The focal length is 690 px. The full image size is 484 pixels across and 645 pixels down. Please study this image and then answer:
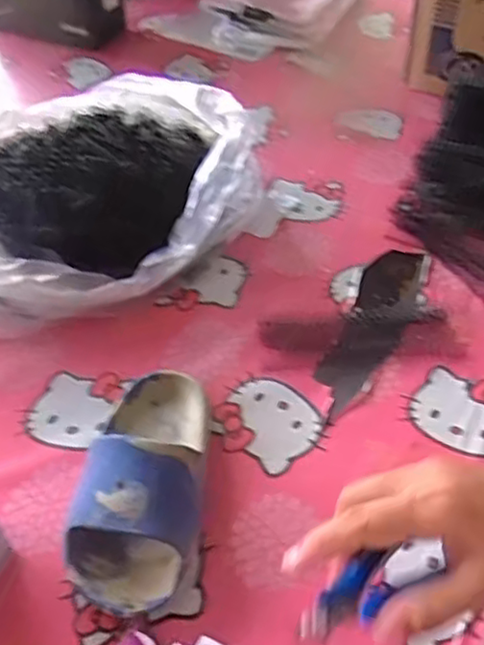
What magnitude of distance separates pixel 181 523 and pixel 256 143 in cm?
49.3

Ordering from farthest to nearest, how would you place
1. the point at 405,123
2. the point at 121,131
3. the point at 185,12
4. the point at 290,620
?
the point at 185,12
the point at 405,123
the point at 121,131
the point at 290,620

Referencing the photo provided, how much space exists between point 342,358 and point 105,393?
193mm

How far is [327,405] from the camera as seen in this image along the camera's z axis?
529 mm

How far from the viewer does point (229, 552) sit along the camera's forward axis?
1.494ft

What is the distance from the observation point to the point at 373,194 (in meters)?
0.710

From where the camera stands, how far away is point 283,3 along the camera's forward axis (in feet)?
3.397

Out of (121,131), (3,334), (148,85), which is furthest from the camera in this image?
(148,85)

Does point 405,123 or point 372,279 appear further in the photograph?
point 405,123

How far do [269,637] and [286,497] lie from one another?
0.312ft

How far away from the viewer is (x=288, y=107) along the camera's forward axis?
859 millimetres

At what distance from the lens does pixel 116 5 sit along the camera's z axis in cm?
94.2

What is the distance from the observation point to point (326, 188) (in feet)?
2.373

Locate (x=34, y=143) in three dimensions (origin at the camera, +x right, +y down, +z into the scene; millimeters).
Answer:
(-188, -162, 621)

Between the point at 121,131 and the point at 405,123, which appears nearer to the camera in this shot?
the point at 121,131

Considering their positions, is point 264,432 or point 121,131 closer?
point 264,432

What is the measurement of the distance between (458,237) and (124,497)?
39.8 cm

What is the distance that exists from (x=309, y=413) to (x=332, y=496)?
2.76 inches

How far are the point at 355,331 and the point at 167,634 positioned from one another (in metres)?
0.274

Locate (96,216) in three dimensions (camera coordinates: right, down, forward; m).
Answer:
(-0.121, -0.088, 0.571)

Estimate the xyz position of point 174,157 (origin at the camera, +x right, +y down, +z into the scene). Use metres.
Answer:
(-0.065, -0.160, 0.662)

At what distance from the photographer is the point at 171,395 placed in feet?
1.712

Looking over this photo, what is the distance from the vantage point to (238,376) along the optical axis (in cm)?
55.3
